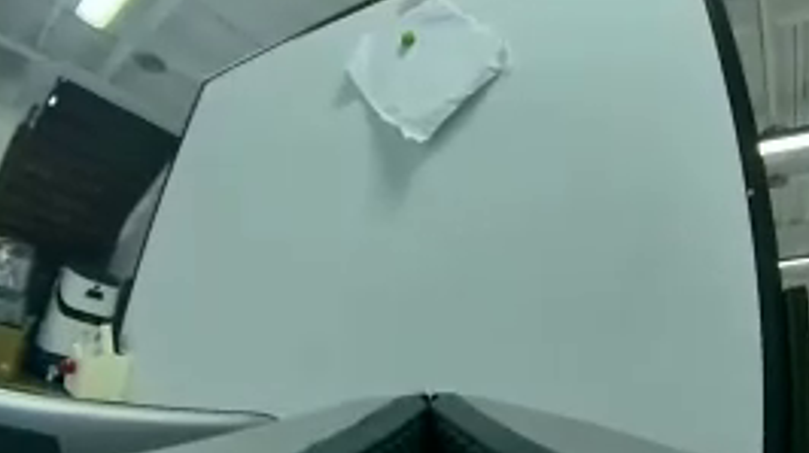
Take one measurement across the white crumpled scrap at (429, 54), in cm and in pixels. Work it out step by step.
Physical size ≈ 20.0 cm
Opposite edges: (368, 110), (472, 16)
Size in pixels = √((472 - 368)² + (110 - 16)²) = 140 px
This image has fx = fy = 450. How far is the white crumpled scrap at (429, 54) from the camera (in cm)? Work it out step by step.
Depth = focal length · physical size / size in pixels = 450 · 20.0 / 140 = 64.3 cm
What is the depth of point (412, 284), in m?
0.499
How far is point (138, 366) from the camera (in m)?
0.754
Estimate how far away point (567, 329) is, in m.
0.387
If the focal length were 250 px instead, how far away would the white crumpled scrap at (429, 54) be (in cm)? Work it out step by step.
Depth = focal length · physical size / size in pixels = 250 · 20.0 / 140 = 35.7 cm
